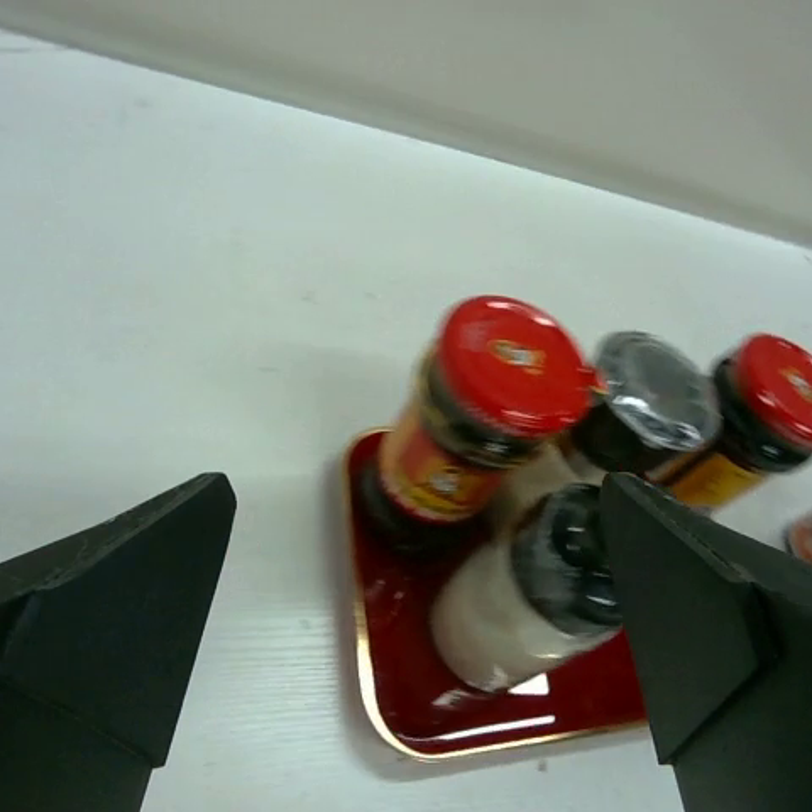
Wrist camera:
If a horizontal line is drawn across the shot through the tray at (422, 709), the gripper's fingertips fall above it.
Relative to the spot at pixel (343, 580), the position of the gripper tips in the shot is higher.
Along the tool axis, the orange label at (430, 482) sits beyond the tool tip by 7.8 centimetres.
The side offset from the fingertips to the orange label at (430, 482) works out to 0.3 centimetres right.
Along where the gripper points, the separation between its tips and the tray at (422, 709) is 0.6 centimetres.
